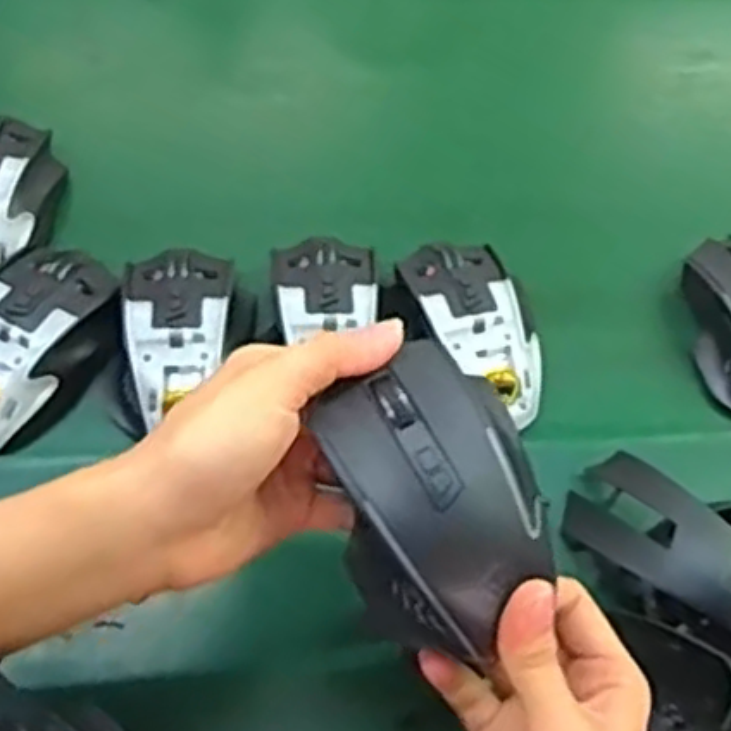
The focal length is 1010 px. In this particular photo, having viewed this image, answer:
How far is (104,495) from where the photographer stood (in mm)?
333

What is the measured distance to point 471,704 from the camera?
393 millimetres

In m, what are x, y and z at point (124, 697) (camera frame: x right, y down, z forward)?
(-0.111, 0.153, 0.471)

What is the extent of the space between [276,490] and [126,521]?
0.070 metres

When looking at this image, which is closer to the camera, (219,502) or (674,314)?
(219,502)

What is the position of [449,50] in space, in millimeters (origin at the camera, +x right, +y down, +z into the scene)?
(57, -216, 687)

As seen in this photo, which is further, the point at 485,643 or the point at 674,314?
the point at 674,314

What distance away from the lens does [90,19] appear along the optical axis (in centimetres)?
69.2

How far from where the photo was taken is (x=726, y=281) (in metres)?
0.563

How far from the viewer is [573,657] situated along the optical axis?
1.261 ft

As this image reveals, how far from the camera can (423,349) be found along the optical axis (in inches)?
14.65

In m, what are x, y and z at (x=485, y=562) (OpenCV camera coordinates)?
(0.042, 0.070, 0.359)

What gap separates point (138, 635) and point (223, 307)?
0.551 feet

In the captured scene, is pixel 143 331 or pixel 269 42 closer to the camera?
pixel 143 331

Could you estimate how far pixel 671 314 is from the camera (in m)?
0.593

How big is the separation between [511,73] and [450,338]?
0.247m

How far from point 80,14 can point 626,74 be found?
37.8cm

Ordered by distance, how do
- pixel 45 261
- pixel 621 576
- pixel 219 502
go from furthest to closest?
pixel 45 261 → pixel 621 576 → pixel 219 502

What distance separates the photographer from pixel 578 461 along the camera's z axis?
52.6cm

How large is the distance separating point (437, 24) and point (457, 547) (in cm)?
45.0

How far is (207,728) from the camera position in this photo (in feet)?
1.530

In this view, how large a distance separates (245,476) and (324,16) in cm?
44.7

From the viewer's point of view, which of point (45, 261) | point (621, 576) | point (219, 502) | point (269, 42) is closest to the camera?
point (219, 502)
